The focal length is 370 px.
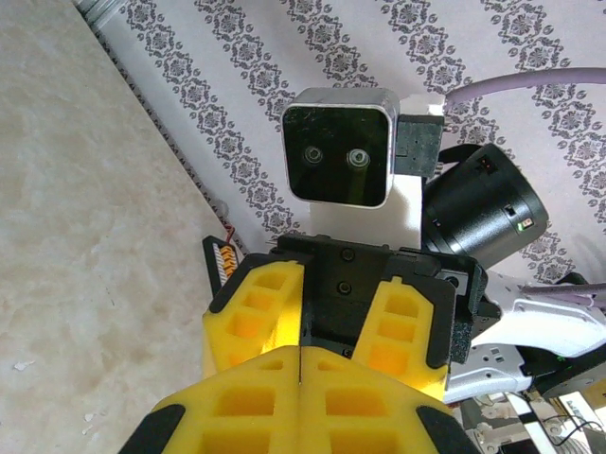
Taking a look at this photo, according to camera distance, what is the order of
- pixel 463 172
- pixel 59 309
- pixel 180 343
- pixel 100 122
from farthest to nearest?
pixel 100 122 > pixel 180 343 > pixel 59 309 > pixel 463 172

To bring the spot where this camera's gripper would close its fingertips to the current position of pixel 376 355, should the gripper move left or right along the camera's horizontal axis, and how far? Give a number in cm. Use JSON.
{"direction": "right", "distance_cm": 2.3}

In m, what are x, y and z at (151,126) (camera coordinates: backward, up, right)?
(-0.677, 0.190, -0.264)

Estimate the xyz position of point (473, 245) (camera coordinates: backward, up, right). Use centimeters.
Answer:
(-21.0, -0.9, 10.1)

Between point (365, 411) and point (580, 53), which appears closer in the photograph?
point (365, 411)

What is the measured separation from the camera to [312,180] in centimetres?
15.9

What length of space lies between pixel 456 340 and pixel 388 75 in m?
0.60

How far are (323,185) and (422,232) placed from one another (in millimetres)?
88

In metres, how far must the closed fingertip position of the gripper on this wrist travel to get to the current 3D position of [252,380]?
0.02

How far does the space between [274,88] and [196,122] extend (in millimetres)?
174

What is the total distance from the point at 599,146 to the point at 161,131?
31.84 inches

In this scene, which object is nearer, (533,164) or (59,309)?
(59,309)

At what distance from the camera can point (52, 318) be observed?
343 mm

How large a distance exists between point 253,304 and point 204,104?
68.3 centimetres

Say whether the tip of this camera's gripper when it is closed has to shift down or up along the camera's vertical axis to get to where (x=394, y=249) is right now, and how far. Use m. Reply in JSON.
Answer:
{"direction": "up", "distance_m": 0.025}

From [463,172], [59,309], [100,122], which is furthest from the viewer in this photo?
[100,122]

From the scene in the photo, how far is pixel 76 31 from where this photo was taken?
62.3 centimetres

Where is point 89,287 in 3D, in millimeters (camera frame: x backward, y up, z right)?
(-393, -61, -220)

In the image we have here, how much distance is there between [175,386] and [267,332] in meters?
0.36

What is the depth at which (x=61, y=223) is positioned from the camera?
1.323 feet

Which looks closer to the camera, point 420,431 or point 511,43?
point 420,431

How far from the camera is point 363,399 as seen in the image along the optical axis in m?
0.07

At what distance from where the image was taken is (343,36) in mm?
656

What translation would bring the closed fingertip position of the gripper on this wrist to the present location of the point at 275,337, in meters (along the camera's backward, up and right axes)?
(-0.030, -0.001, -0.008)

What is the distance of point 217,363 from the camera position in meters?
0.11

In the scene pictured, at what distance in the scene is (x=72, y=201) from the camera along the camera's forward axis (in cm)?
43.3

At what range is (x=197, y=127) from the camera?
2.467 ft
